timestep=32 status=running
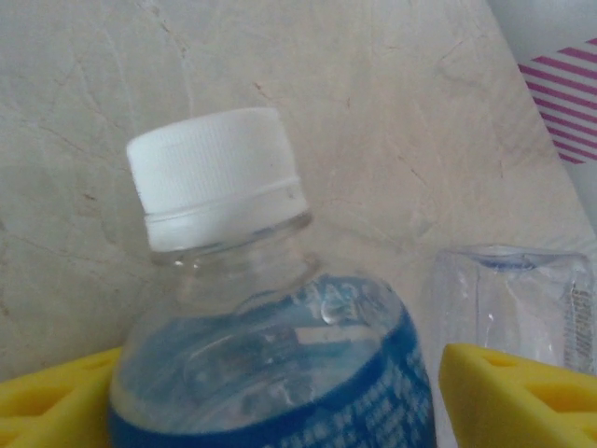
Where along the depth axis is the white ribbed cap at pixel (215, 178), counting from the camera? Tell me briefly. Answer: 8.2 cm, roughly.
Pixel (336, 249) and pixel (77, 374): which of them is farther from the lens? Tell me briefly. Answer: Probably pixel (336, 249).
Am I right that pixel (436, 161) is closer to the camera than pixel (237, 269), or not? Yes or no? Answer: no
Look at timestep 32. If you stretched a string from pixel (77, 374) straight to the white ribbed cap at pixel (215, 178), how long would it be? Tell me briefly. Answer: 4.9 cm or so.
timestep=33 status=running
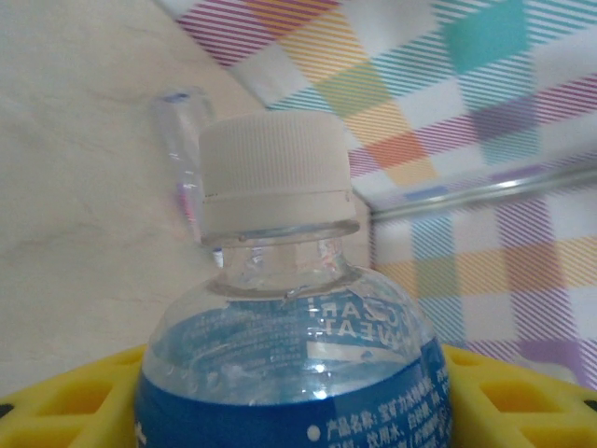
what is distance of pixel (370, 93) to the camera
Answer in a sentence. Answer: It's 52.9 cm away.
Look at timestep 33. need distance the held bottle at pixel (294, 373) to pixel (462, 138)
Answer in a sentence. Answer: That's roughly 65.1 cm.
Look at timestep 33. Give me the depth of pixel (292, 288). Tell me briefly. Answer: Looks like 7.4 cm.
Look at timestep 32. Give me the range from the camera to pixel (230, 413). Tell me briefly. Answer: About 6.1 cm.
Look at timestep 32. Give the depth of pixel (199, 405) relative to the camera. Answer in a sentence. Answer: The camera is 6.4 cm from pixel (199, 405).
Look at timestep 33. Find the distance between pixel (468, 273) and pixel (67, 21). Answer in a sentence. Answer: I'd say 74.5 cm.
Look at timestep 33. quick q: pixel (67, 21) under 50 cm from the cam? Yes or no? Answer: yes
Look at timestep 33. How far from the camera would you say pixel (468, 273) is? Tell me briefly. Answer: Around 73.6 cm.
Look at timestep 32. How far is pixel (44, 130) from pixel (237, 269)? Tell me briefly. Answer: 5.4 cm
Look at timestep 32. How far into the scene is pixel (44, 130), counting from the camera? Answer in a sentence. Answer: The depth is 8.1 cm.
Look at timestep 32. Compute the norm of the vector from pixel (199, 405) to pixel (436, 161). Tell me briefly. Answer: Estimated: 13.8 cm.
